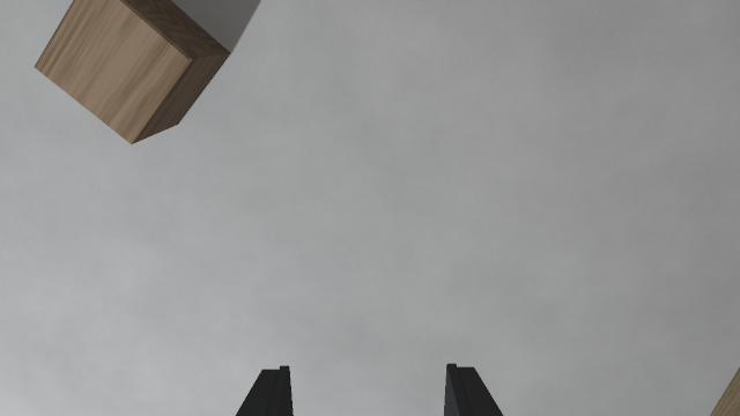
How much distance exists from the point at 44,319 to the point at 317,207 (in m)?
0.170

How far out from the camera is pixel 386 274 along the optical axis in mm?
238

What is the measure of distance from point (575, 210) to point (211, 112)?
0.571 ft

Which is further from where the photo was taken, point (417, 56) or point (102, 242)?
point (102, 242)

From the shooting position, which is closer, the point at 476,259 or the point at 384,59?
the point at 384,59

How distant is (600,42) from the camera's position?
0.194 meters

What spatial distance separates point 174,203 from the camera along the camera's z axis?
23.1 cm

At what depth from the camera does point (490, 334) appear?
247mm

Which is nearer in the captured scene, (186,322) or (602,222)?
(602,222)

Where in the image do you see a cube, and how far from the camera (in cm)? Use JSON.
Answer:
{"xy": [132, 62], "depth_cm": 16.7}

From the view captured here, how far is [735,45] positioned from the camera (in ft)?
0.627

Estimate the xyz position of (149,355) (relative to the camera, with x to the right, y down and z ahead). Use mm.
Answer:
(-124, 83, 266)

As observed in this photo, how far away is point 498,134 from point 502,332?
0.344 feet

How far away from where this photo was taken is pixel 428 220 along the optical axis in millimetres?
226

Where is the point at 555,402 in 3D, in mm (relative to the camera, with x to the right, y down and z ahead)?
(102, 107, 260)

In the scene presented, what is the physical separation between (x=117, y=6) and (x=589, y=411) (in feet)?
0.962

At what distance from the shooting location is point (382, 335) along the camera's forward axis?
25.1cm

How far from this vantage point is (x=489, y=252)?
230 mm
